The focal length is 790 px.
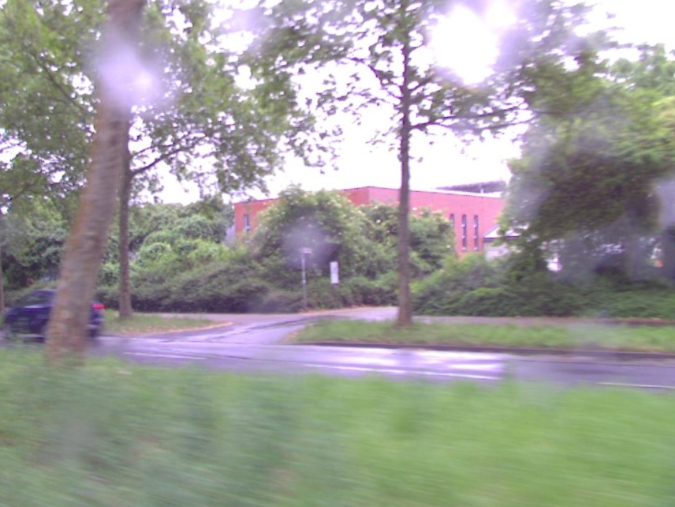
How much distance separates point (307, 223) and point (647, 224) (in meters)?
13.9

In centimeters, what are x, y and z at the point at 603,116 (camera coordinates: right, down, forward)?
(652, -326, 2004)

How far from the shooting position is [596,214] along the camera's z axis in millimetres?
24269

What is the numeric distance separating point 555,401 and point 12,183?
3755 cm

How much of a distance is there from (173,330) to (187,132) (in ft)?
22.4

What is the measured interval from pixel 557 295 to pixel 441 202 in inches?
1000

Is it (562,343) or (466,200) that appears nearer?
(562,343)

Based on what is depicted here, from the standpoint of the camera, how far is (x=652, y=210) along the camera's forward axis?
27.2 metres

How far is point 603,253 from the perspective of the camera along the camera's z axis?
3030 cm

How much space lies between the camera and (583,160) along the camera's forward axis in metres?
27.3

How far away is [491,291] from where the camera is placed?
26379 mm

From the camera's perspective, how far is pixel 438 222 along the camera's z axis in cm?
4211

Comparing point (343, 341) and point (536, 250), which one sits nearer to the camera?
point (343, 341)

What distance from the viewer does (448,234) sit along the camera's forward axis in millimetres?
42367

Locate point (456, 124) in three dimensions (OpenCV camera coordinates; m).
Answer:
(3.19, -3.37, 21.66)

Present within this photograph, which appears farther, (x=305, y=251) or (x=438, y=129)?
(x=305, y=251)

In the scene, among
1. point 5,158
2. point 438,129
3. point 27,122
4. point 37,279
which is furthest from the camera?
point 37,279

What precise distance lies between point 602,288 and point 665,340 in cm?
807

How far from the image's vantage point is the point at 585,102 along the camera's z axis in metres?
19.8

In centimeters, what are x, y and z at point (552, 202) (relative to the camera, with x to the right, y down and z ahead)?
(660, -150, 2496)

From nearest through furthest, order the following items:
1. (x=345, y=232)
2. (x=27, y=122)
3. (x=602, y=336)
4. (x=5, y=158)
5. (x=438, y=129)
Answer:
1. (x=602, y=336)
2. (x=438, y=129)
3. (x=27, y=122)
4. (x=345, y=232)
5. (x=5, y=158)

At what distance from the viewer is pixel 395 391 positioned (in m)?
7.22

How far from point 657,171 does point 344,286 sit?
44.2 ft
